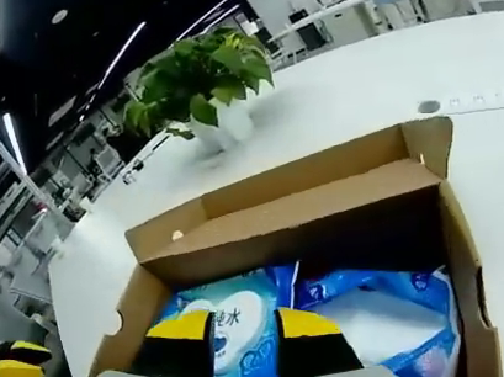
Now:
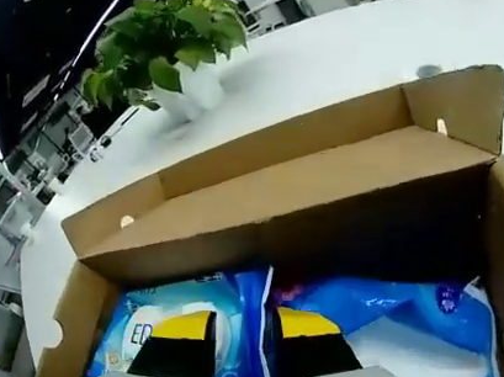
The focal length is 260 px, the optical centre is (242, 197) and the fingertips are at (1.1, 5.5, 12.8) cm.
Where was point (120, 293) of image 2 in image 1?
[171, 293]
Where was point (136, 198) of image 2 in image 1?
[183, 217]
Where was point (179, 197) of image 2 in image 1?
[220, 217]
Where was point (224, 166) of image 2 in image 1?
[258, 192]
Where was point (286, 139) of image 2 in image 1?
[308, 171]
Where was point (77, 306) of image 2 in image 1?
[136, 300]
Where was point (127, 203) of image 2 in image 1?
[177, 221]
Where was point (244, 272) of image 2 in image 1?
[279, 266]
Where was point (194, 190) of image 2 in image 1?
[233, 211]
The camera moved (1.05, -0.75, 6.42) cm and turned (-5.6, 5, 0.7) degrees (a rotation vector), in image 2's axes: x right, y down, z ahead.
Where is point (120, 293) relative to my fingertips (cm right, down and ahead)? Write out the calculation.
In image 1: (171, 293)
Lens distortion: too large to triangulate
Estimated depth ≈ 21.3 cm
Right of the camera ≈ -11.5 cm
Down from the camera ≈ 9.0 cm
Offset = (right, down, depth) - fingertips = (-11.5, 9.0, 21.3) - (1.1, 5.5, 12.8) = (-12.6, 3.5, 8.5) cm
Between the fingers? no
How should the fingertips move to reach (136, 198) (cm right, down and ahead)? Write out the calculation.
In image 1: (183, 217)
Lens distortion: too large to triangulate
Estimated depth ≈ 27.4 cm
Right of the camera ≈ -11.9 cm
Down from the camera ≈ 0.1 cm
Offset = (right, down, depth) - fingertips = (-11.9, 0.1, 27.4) - (1.1, 5.5, 12.8) = (-13.0, -5.4, 14.6) cm
Between the fingers? no
